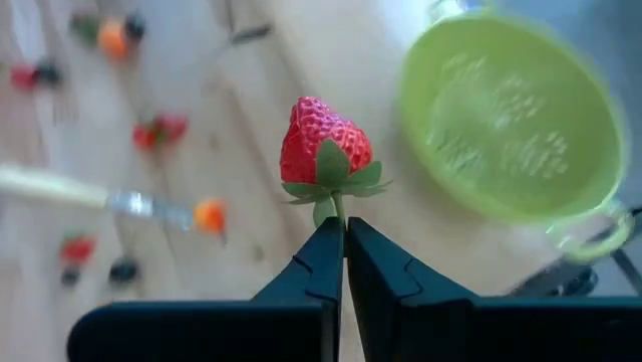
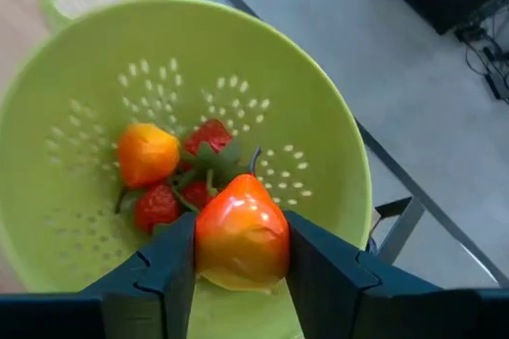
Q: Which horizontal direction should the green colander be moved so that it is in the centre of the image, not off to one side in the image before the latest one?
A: left
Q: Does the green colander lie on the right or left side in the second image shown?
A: left
